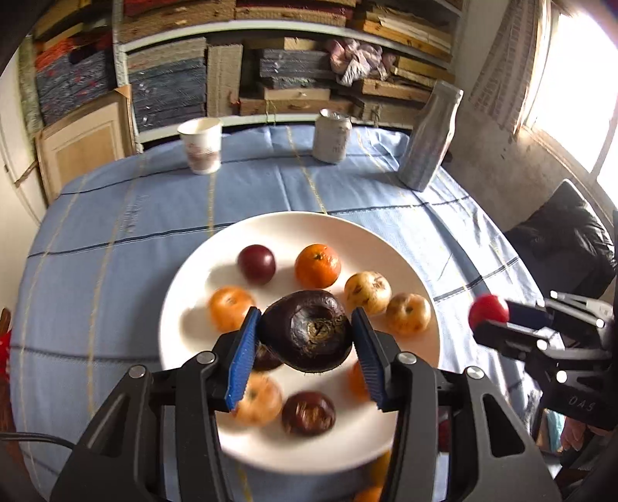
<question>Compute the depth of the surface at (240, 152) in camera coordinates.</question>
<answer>16.0 inches or so.</answer>
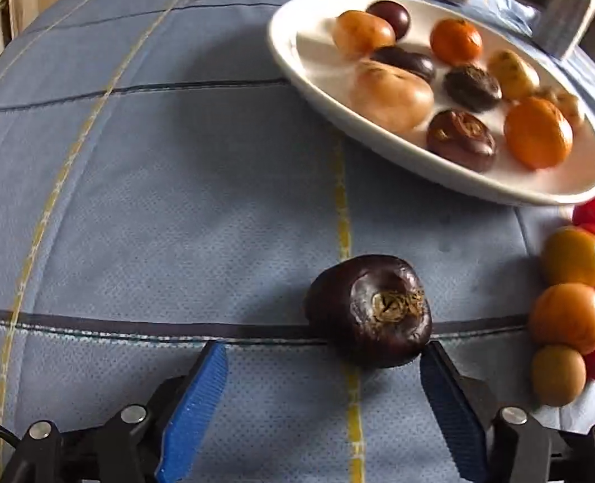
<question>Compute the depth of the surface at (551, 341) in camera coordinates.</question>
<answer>4.4 inches or so.</answer>
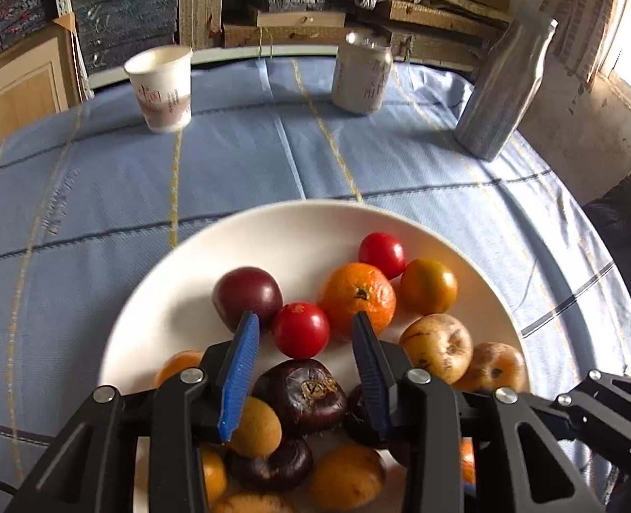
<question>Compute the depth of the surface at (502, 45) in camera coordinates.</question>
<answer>8.6 inches or so.</answer>
